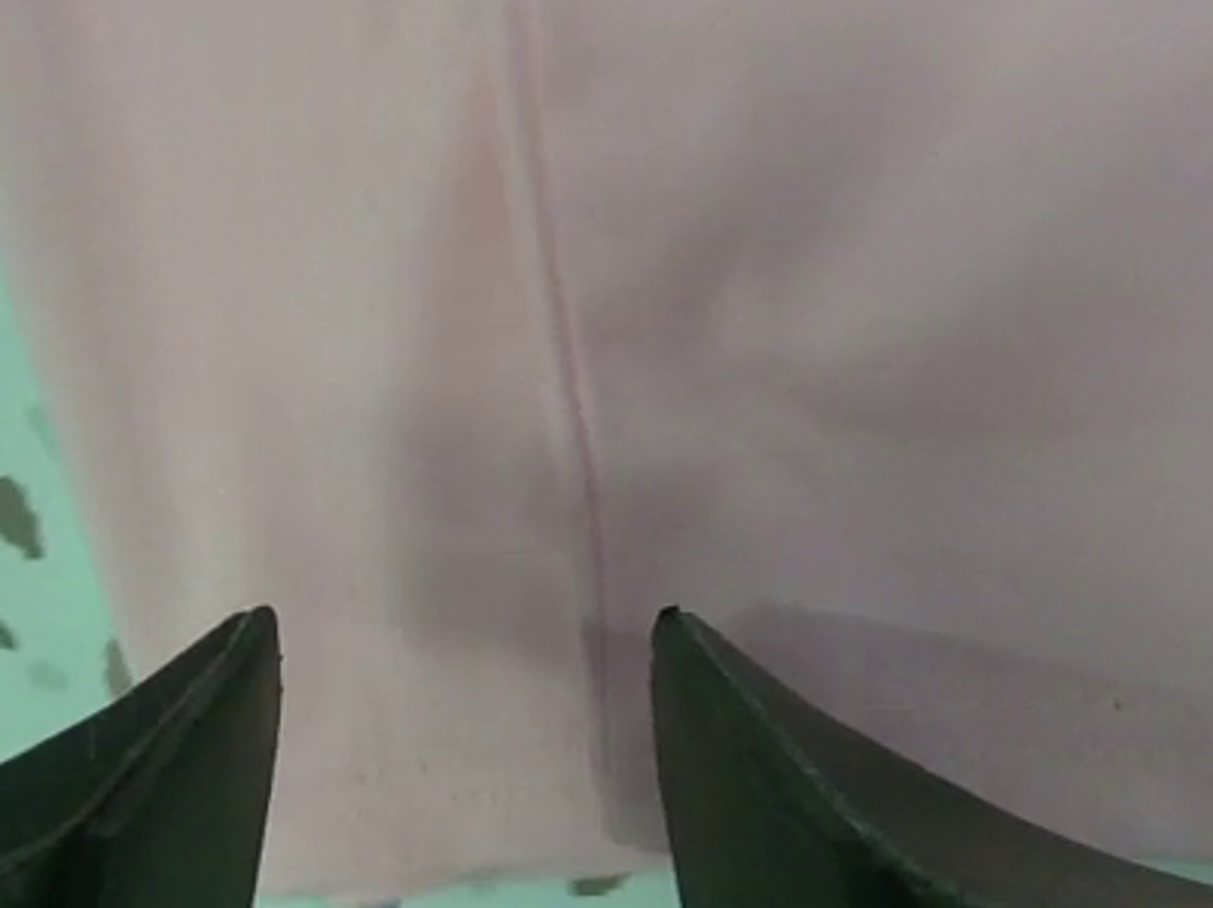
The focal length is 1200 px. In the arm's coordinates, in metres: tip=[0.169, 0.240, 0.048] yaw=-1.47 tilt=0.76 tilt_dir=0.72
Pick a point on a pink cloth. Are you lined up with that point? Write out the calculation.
Pink cloth: pixel (827, 199)
Going straight down, the gripper lands at: (586, 559)
Error right in the image ≈ 0.032 m
Error up in the image ≈ 0.053 m
Image right, in the arm's axes = (cos(yaw), sin(yaw)) = (cos(-1.47), sin(-1.47)) = (0.101, -0.995)
Image up, in the arm's axes = (-sin(yaw), cos(yaw)) = (0.995, 0.101)
Move = error right · image right + error up · image up = 0.032 · (0.101, -0.995) + 0.053 · (0.995, 0.101) = (0.056, -0.026) m
Target = tip + move = (0.169, 0.240) + (0.056, -0.026) = (0.225, 0.214) m
Distance to move = √(0.056² + (-0.026)²) = 0.062 m
Lined up (within 0.02 m)? 0.062 ≥ 0.02, so no
